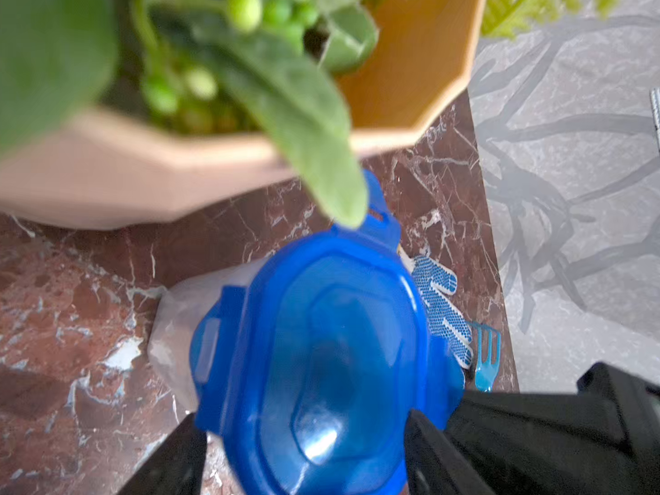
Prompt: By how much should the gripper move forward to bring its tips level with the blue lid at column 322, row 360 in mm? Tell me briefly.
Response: About 8 millimeters, forward only.

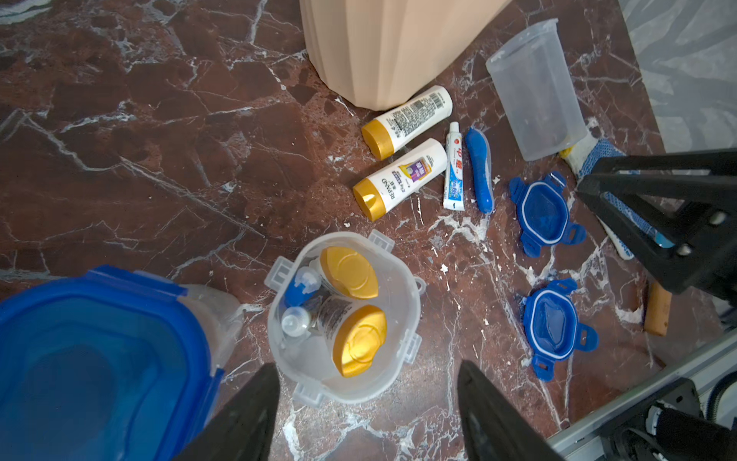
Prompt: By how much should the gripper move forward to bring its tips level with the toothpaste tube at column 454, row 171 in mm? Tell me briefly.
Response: About 254 millimeters, forward only.

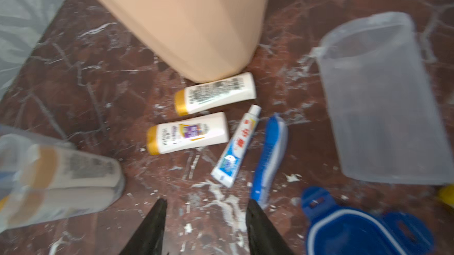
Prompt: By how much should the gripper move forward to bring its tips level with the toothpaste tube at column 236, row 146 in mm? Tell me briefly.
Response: About 120 millimeters, forward only.

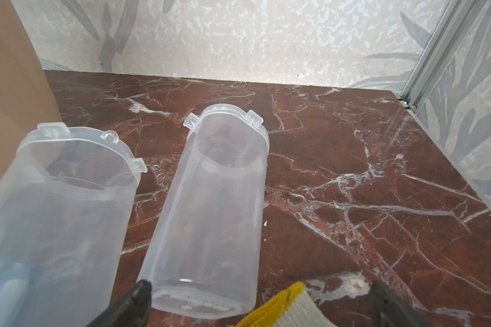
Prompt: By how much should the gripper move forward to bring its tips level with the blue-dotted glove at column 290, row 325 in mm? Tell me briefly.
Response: About 22 millimeters, forward only.

